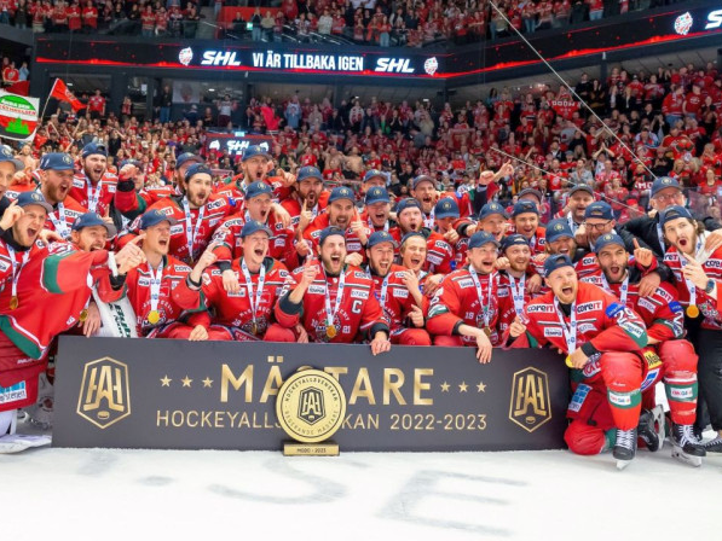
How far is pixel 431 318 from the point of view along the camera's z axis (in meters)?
5.56

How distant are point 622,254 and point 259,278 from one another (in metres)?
2.81

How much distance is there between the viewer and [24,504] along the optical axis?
135 inches

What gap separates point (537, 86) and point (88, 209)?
19.6 metres

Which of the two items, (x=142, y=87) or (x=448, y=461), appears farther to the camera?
(x=142, y=87)

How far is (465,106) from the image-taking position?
25.6m

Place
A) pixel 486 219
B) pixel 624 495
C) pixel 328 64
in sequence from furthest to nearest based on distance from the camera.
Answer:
1. pixel 328 64
2. pixel 486 219
3. pixel 624 495

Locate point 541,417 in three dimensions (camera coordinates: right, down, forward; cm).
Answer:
(131, 107, 521)

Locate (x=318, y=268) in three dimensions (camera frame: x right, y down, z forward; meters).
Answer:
(-0.31, -0.01, 5.06)

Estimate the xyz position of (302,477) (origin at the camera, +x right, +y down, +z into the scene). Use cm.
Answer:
(-35, 123, 415)

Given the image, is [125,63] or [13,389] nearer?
[13,389]

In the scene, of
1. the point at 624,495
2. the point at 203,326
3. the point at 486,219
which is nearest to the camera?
the point at 624,495

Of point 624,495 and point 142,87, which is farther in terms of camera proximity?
point 142,87

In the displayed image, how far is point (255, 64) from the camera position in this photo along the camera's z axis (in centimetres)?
2335

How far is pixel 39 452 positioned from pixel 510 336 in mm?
3453

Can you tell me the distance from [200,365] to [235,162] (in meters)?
17.7

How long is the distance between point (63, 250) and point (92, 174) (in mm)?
2035

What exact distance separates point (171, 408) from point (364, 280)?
178cm

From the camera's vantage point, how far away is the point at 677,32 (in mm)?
19078

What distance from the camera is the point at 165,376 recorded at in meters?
4.60

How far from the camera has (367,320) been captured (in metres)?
5.44

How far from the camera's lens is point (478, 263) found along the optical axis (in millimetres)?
5855

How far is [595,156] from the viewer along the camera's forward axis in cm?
1748
